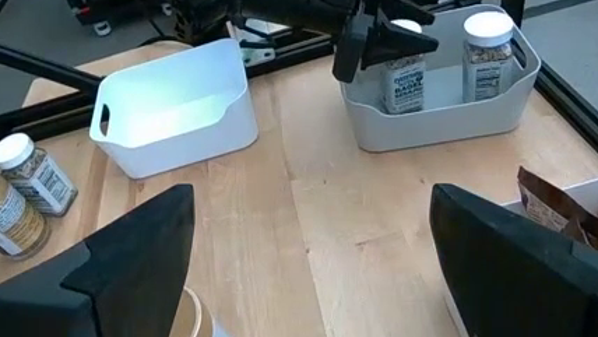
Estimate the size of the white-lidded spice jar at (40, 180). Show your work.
Physical size ≈ 11.1 cm
Edges: (1, 141), (67, 207)
Apparent size = √((67 − 1)² + (207 − 141)²) = 93 px
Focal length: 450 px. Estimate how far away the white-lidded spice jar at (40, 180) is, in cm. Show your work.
Depth = focal length × physical size / apparent size = 450 × 11.1 / 93 = 53.7 cm
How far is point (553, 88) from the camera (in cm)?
48.8
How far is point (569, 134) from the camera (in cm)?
46.1
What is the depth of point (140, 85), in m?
0.625
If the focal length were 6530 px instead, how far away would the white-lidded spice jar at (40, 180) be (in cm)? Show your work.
Depth = focal length × physical size / apparent size = 6530 × 11.1 / 93 = 779.4 cm
